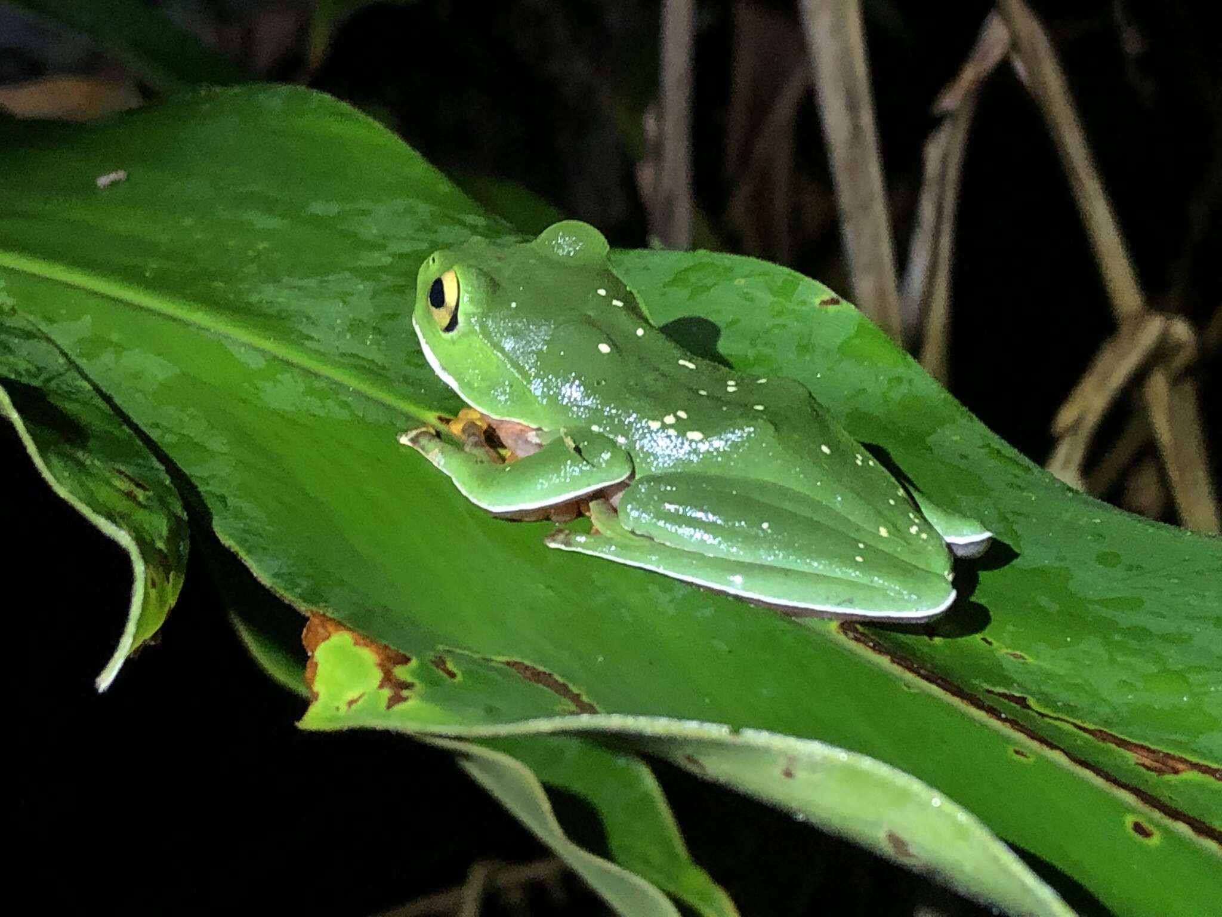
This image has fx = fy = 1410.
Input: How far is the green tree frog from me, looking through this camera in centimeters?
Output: Roughly 12.8 cm
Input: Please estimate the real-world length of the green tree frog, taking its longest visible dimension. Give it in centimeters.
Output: Roughly 5.4 cm
